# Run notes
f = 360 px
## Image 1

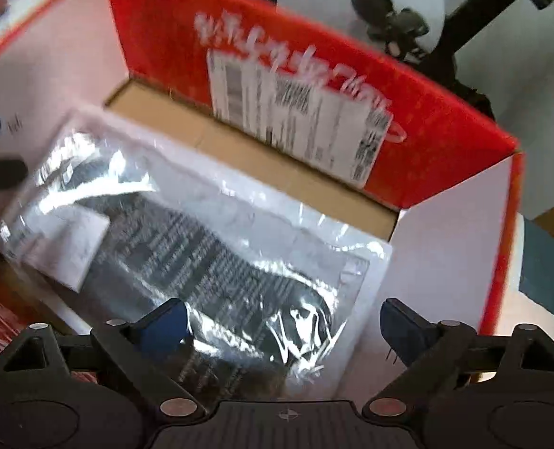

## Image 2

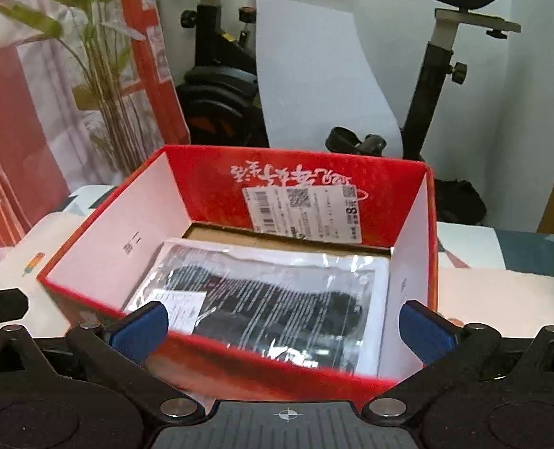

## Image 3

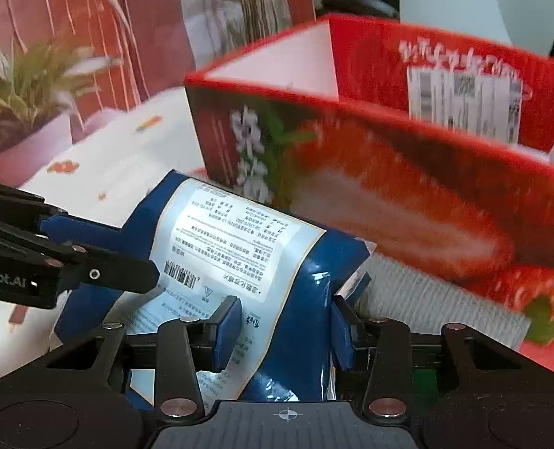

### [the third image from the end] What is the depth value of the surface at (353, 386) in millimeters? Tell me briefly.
Approximately 180 millimetres.

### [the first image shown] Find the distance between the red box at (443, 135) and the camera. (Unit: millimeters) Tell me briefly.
It's 183 millimetres away.

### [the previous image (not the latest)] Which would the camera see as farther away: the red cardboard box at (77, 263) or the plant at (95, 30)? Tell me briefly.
the plant

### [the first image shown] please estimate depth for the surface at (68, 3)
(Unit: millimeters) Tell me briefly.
Roughly 175 millimetres.

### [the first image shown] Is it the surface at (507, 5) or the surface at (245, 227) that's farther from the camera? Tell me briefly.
The surface at (507, 5) is farther.

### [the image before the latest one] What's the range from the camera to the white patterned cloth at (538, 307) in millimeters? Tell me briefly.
About 307 millimetres from the camera.

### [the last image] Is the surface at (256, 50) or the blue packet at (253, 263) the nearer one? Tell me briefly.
The blue packet at (253, 263) is closest.

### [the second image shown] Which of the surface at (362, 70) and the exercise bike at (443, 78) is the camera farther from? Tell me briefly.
The surface at (362, 70) is further away.

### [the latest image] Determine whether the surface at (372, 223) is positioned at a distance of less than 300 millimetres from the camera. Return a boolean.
true

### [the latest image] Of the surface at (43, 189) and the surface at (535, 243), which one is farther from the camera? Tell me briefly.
The surface at (43, 189) is the more distant one.

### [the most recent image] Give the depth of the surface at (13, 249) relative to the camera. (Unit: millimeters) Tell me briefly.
Estimated at 106 millimetres.

